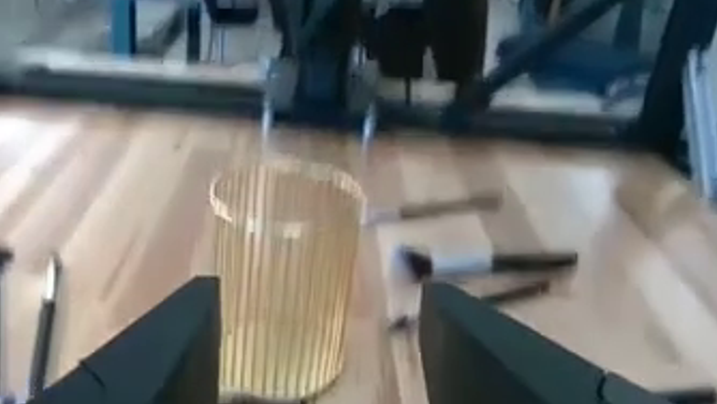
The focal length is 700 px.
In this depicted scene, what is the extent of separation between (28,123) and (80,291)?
1.002 ft

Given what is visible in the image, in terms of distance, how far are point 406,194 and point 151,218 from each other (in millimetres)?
219

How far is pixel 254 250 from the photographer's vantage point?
1.053ft

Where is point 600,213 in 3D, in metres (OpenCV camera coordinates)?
(0.201, 0.010, 0.617)

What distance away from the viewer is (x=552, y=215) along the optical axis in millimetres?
600

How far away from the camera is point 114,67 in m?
0.793

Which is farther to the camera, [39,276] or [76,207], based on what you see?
[76,207]

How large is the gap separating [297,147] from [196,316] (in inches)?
23.34

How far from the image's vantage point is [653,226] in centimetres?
60.7

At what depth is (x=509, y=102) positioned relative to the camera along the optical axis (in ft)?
2.706

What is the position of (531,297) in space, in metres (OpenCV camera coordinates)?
(0.112, 0.063, 0.479)

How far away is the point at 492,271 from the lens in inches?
19.86

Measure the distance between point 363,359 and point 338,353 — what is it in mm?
25

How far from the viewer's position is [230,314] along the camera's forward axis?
0.344 metres

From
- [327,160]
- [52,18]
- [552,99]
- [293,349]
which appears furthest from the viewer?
[52,18]

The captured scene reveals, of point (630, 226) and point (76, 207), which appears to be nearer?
point (76, 207)

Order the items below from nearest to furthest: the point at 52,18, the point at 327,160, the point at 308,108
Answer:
the point at 327,160 → the point at 308,108 → the point at 52,18

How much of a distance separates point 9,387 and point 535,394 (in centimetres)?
33.1

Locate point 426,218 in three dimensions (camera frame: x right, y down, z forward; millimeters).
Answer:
(52, 13, 566)

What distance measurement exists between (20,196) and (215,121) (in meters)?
0.242

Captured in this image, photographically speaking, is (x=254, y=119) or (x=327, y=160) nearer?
(x=327, y=160)

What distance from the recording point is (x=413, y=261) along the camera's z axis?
48.7 centimetres

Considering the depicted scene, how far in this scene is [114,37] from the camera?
1676mm
